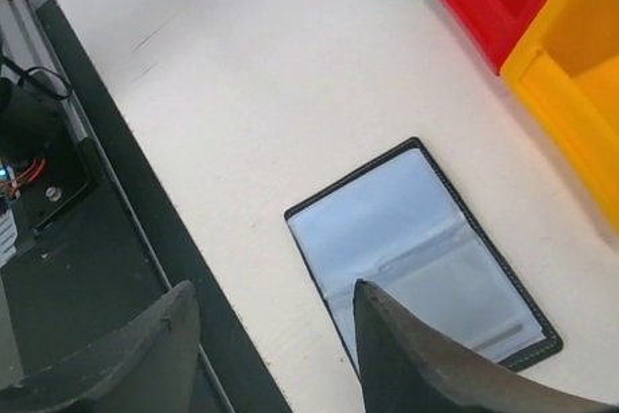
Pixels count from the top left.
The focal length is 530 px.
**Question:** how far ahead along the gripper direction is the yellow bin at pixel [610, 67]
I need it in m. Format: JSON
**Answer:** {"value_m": 0.190}

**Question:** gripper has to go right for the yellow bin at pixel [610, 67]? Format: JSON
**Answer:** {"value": true}

